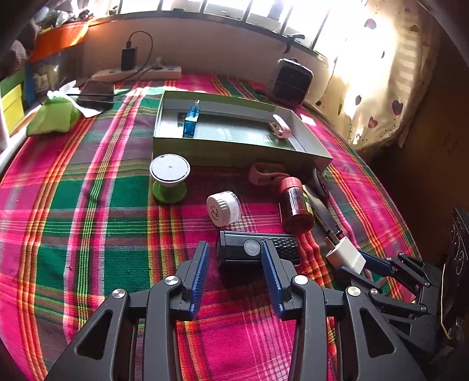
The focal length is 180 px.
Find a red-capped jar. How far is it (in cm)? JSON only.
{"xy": [295, 207], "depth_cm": 15.8}
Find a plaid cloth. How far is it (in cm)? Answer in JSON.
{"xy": [83, 228], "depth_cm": 11.4}
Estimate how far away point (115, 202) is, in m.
0.139
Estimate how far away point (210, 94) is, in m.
0.261
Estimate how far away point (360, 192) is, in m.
0.274
